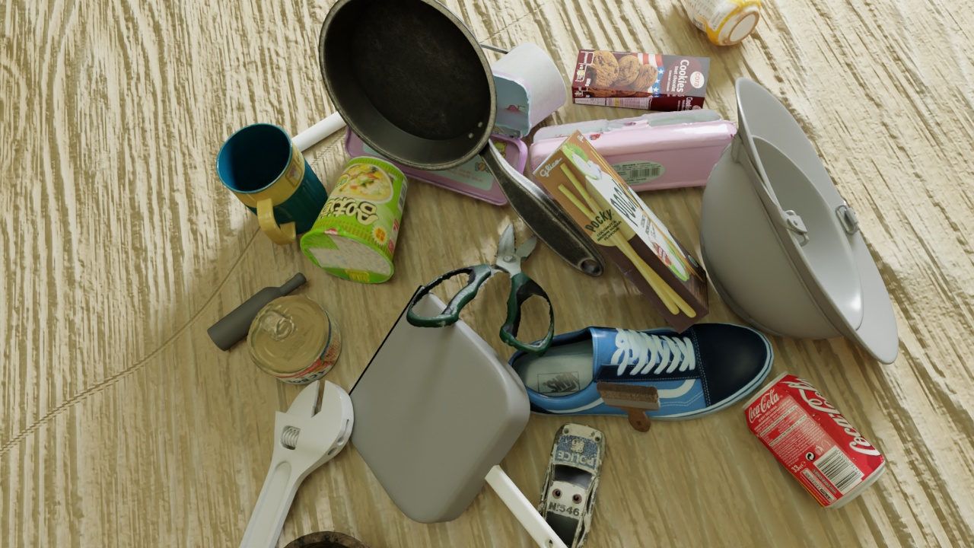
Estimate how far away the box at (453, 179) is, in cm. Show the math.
Opposite edges: (343, 146), (505, 198)
Physical span across the view ≈ 18.1 cm
Apparent span = √((505 − 343)² + (198 − 146)²) = 170 px
Focal length ≈ 700 px
Distance = focal length × physical span ÷ apparent span = 700 × 18.1 ÷ 170 = 74.5 cm
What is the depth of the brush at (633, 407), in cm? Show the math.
Opposite edges: (599, 394), (658, 394)
Physical span across the view ≈ 4.9 cm
Apparent span = 658 − 599 = 59 px
Distance = focal length × physical span ÷ apparent span = 700 × 4.9 ÷ 59 = 58.1 cm
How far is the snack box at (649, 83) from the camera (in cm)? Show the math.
Opposite edges: (573, 76), (707, 85)
Physical span across the view ≈ 14.8 cm
Apparent span = √((707 − 573)² + (85 − 76)²) = 134 px
Distance = focal length × physical span ÷ apparent span = 700 × 14.8 ÷ 134 = 77.3 cm
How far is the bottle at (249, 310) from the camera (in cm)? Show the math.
Opposite edges: (213, 343), (304, 276)
Physical span across the view ≈ 12.0 cm
Apparent span = √((304 − 213)² + (343 − 276)²) = 113 px
Distance = focal length × physical span ÷ apparent span = 700 × 12.0 ÷ 113 = 74.3 cm
